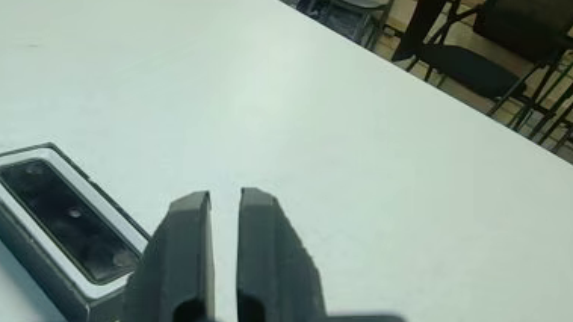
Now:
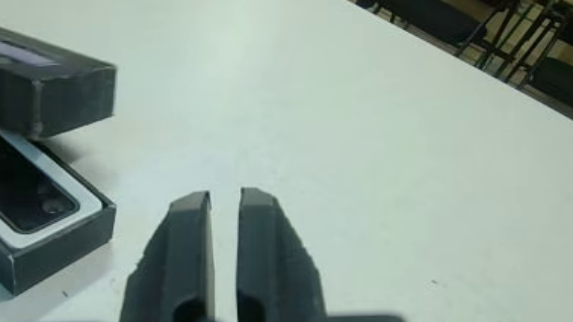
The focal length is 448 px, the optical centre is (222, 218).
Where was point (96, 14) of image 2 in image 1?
[156, 73]
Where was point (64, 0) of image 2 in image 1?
[128, 60]
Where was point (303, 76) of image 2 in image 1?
[344, 137]
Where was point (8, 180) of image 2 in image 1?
[84, 234]
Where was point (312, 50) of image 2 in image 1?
[353, 111]
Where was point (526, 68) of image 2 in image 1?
[567, 125]
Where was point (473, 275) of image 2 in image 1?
out of view
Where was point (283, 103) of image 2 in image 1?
[325, 163]
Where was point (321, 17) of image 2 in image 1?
[362, 78]
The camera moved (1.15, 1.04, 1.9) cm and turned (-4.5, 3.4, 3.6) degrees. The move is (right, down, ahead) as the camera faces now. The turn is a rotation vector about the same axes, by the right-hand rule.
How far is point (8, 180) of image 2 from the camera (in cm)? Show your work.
Same point in image 1: (84, 234)
Lens distortion: small
With the camera's turn undone = (84, 234) rotated by (4.5, -3.4, -3.6) degrees = (55, 208)
Shift in x = 55 - 8 = 47 px
Pixels from centre = 55 - 222 = -167 px
Depth = (focal length * move right - pixels from centre * move ahead) / shift = (448 * 1.15 - (-167) * 1.9) / 47 = (515.2 - (-317.3)) / 47 = 832.5 / 47 = 17.7 cm
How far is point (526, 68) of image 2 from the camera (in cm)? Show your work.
Same point in image 1: (567, 125)
Lens distortion: small
With the camera's turn undone = (567, 125) rotated by (4.5, -3.4, -3.6) degrees = (526, 72)
Shift in y = 72 - 68 = 4 px, too small to triangulate
Depth by eye: about 221.5 cm
